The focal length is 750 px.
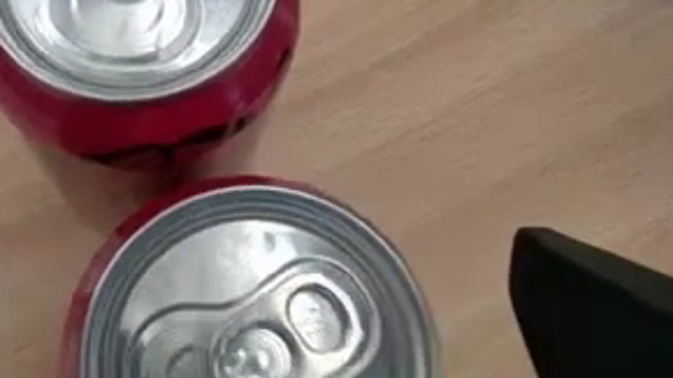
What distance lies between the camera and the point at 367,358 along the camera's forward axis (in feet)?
0.411

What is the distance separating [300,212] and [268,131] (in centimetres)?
12.5

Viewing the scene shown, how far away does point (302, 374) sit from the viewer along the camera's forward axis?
12.2 centimetres

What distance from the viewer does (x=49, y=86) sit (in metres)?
0.120

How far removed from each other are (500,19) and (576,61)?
0.029 metres

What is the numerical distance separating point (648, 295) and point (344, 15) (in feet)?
0.627

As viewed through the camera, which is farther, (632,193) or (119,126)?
(632,193)

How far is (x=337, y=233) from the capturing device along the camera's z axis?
12.9cm

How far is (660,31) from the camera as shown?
28.6 cm

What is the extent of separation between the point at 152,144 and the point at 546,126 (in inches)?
6.79

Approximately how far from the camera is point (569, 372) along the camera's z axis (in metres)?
0.102

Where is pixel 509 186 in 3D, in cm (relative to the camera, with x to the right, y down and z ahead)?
(5.5, -0.1, 26.3)

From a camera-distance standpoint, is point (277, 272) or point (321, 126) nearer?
point (277, 272)

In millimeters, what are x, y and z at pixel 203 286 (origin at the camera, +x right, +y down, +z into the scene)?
(-22, 16, 123)

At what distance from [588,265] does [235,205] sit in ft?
0.179

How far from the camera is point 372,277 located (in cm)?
12.9

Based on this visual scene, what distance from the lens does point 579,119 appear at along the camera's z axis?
0.273 m

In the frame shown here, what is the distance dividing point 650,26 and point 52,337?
0.751 feet

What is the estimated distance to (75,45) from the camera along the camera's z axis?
4.77 inches

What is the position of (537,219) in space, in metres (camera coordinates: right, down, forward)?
(0.063, 0.009, 0.263)

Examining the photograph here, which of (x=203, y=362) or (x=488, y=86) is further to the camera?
(x=488, y=86)
